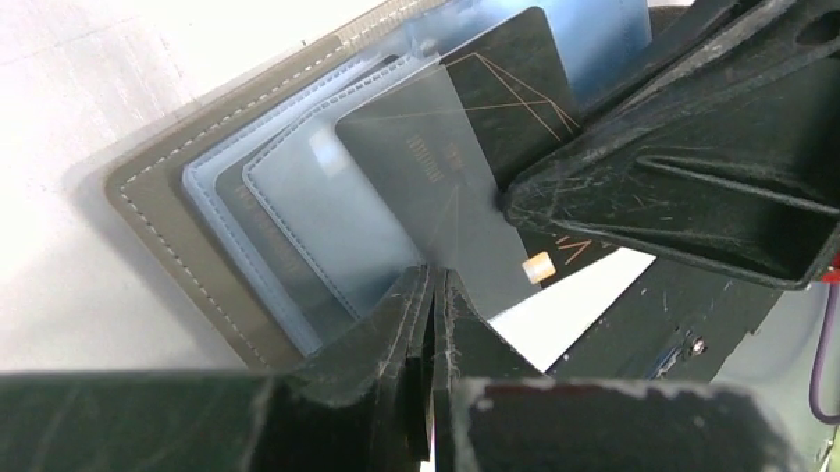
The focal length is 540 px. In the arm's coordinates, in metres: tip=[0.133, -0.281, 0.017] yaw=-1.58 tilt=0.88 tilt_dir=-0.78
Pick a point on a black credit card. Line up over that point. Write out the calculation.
Black credit card: at (513, 92)
Going straight down, the gripper lands at: (413, 260)
Gap right in the image ≈ 0.017 m
Gap up in the image ≈ 0.048 m
Image right, in the arm's axes = (cos(yaw), sin(yaw)) = (cos(-1.58), sin(-1.58)) = (-0.009, -1.000)
Image up, in the arm's axes = (-sin(yaw), cos(yaw)) = (1.000, -0.009)
Move = gap right * image right + gap up * image up = 0.017 * (-0.009, -1.000) + 0.048 * (1.000, -0.009) = (0.048, -0.017) m
New position = tip + move = (0.133, -0.281) + (0.048, -0.017) = (0.181, -0.298) m
Distance to move = sqrt(0.048^2 + (-0.017)^2) = 0.051 m
Lined up before the move (within 0.02 m)? 0.051 >= 0.02, so no
